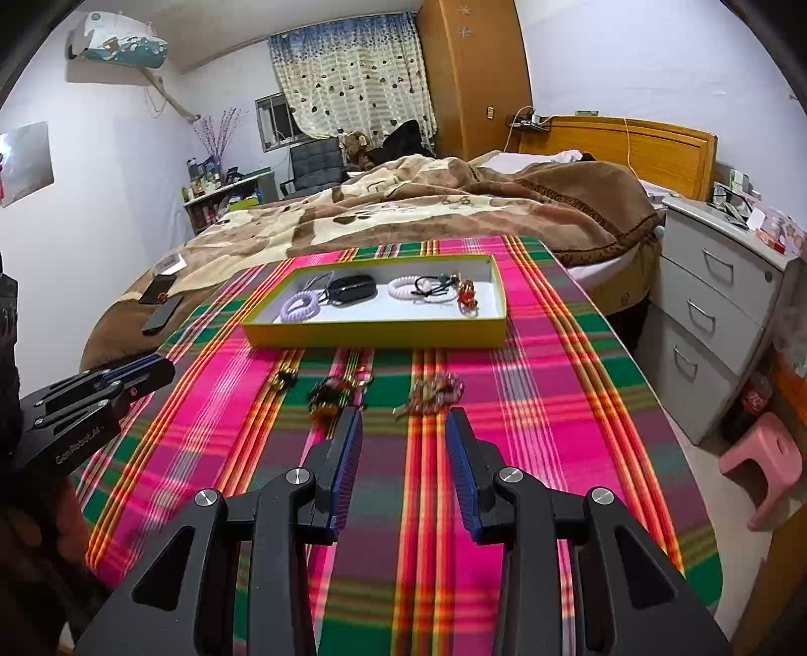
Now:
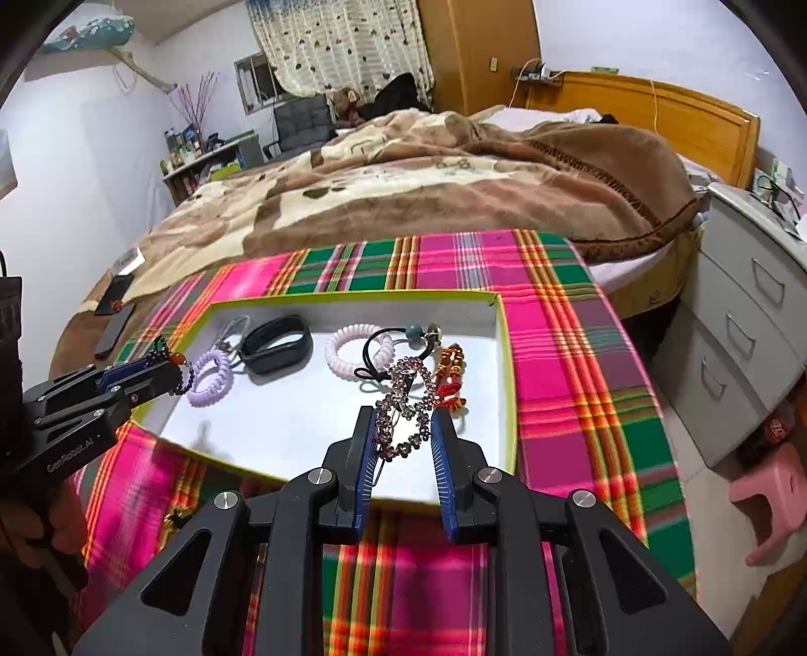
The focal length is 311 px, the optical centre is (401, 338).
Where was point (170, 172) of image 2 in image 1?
[191, 199]
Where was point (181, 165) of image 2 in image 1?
[202, 194]
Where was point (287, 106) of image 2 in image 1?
[303, 146]
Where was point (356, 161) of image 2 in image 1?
[374, 198]
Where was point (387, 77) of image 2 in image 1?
[394, 123]
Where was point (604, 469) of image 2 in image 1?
[564, 331]
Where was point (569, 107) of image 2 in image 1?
[556, 150]
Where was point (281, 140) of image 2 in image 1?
[296, 179]
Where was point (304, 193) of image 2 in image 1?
[334, 219]
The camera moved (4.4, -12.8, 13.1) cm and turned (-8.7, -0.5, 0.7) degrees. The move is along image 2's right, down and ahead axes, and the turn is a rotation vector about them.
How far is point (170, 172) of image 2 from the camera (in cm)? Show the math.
In image 1: (191, 199)
Lens distortion: too large to triangulate
Depth ≈ 165.4 cm
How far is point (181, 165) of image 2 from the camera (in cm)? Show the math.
In image 1: (202, 194)
Lens distortion: too large to triangulate
Depth ≈ 170.0 cm
